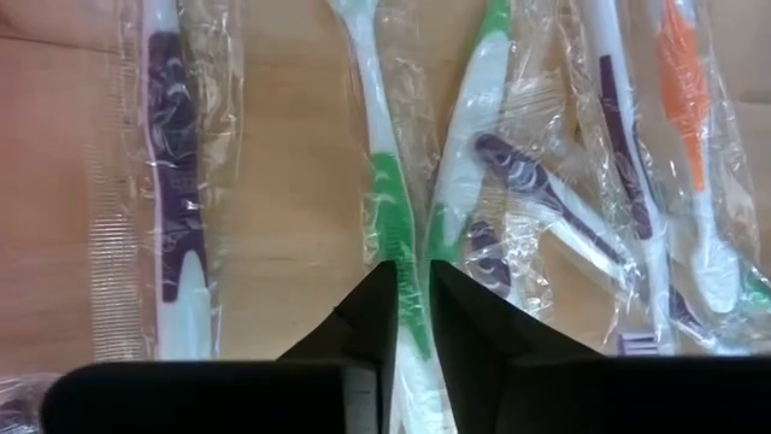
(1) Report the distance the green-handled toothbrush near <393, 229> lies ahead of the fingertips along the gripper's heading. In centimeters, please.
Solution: Approximately 1.4 cm.
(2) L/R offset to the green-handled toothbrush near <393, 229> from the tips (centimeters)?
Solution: My estimate is 0.7 cm to the left.
